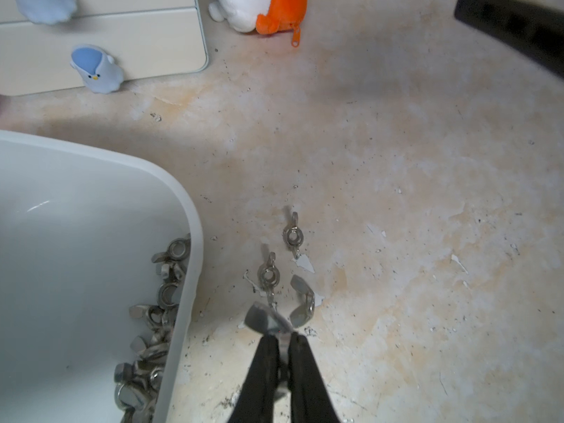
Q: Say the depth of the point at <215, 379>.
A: 0.170 metres
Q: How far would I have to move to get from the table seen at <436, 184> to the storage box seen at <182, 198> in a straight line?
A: 0.228 metres
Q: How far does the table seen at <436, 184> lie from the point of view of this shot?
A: 0.227 metres
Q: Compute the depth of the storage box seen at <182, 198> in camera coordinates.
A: 0.131 metres
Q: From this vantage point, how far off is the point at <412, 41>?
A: 0.270 metres
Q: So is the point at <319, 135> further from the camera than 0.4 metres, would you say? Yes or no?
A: No
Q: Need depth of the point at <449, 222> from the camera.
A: 0.218 metres
